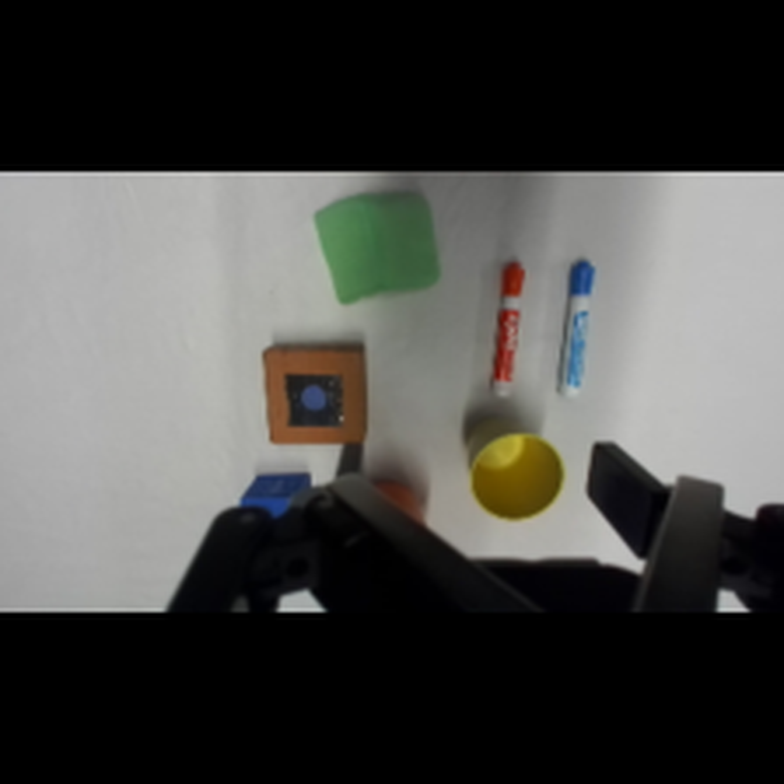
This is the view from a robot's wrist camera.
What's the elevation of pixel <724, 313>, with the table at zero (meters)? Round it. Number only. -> 0.00
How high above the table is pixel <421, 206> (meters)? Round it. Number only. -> 0.02
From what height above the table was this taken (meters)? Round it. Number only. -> 0.42
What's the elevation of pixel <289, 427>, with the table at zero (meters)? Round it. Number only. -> 0.04
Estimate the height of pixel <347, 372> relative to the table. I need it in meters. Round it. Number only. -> 0.04
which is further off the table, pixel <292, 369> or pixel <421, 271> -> pixel <292, 369>
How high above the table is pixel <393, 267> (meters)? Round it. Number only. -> 0.02
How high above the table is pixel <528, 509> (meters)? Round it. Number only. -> 0.07
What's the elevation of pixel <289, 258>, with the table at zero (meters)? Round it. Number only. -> 0.00
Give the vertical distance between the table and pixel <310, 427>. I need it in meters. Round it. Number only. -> 0.04
